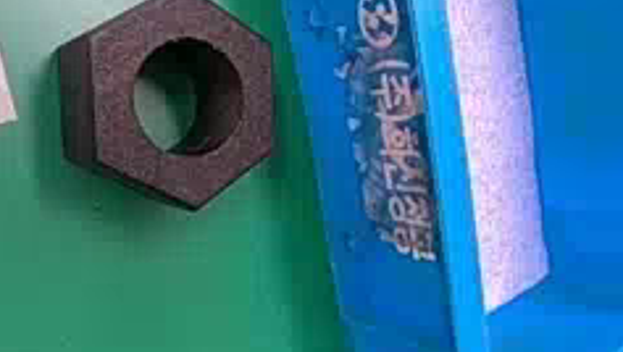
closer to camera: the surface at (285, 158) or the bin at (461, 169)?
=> the bin at (461, 169)
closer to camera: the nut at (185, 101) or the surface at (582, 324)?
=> the nut at (185, 101)
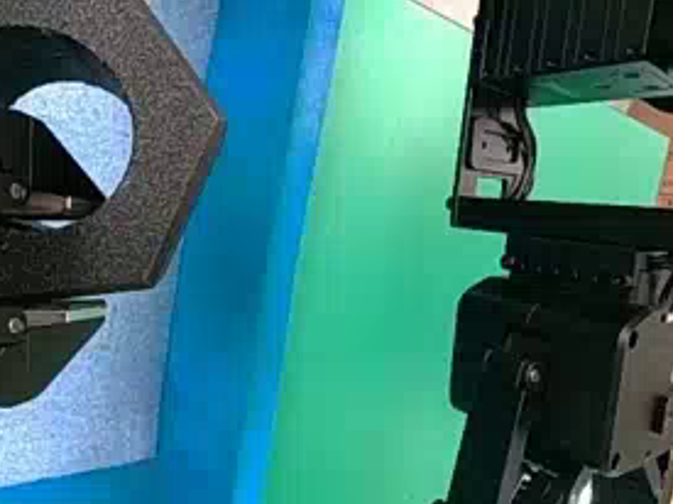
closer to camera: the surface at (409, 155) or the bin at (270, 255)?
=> the bin at (270, 255)
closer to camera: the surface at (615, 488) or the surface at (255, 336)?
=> the surface at (615, 488)
